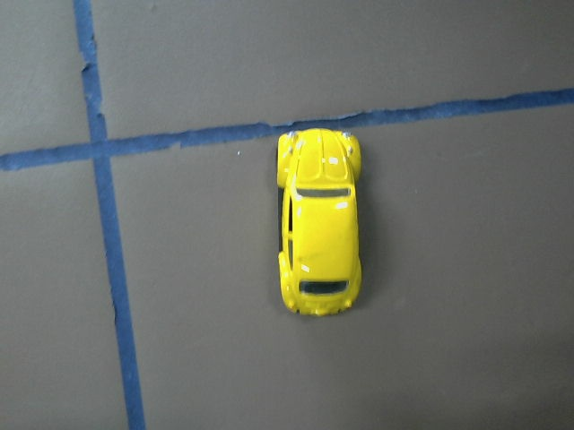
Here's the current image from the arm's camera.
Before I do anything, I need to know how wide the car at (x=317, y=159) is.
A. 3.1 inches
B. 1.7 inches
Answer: B
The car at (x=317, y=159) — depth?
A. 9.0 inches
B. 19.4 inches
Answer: A
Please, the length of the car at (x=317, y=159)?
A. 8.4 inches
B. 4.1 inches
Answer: B
